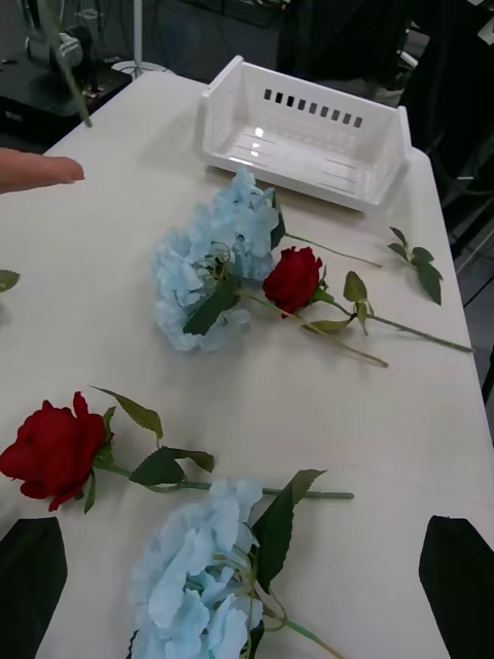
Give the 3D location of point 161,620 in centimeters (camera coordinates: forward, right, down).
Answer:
(25.2, -5.3, 18.4)

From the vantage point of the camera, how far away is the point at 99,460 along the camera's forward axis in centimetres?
33.0

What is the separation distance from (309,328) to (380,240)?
0.890 feet

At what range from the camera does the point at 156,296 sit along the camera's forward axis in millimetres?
462

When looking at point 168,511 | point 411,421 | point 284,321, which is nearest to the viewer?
point 168,511

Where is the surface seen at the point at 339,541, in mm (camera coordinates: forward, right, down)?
(370, 87, 195)

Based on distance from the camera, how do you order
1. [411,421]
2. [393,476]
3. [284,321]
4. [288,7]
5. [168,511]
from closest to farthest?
[168,511]
[393,476]
[411,421]
[284,321]
[288,7]

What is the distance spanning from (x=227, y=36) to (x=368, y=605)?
4494 mm

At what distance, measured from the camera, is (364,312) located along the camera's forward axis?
1.708 ft

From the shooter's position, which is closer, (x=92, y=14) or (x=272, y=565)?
(x=272, y=565)

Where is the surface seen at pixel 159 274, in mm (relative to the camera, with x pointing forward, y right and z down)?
(444, -94, -61)

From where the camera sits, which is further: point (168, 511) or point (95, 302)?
point (95, 302)

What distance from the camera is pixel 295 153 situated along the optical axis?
832 millimetres

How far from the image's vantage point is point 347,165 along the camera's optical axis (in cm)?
84.1

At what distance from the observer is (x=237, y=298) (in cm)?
51.5

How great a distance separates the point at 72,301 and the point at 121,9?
3833 millimetres

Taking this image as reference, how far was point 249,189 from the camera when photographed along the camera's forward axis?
1.655ft

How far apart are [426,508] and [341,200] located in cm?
49.9

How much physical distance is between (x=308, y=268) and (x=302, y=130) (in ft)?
1.717

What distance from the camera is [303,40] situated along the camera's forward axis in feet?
5.396

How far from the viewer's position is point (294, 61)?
5.544ft

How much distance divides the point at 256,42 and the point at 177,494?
4.424 m
